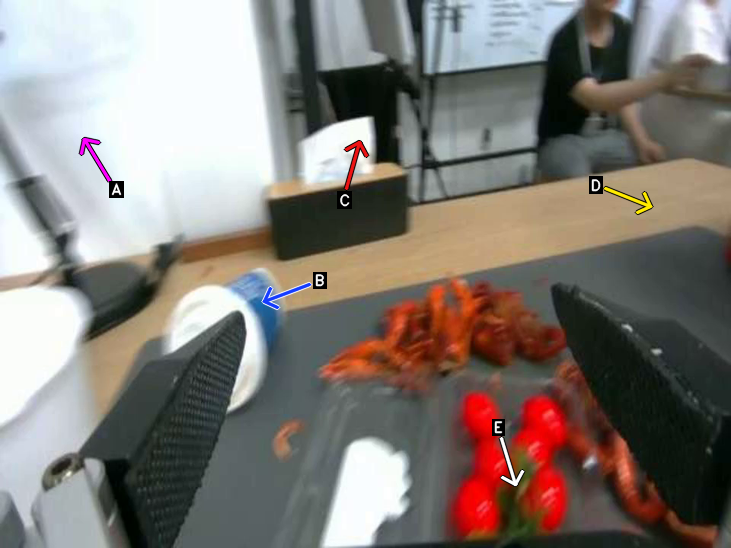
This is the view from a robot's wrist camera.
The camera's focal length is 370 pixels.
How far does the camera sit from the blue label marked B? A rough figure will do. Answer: Around 0.41m.
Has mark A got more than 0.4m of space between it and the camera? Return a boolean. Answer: true
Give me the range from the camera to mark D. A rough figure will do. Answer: Approximately 0.65m.
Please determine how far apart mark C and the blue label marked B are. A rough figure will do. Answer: 0.31m
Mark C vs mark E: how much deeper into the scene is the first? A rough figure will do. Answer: 0.39m more distance.
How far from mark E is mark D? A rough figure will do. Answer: It's about 0.60m.
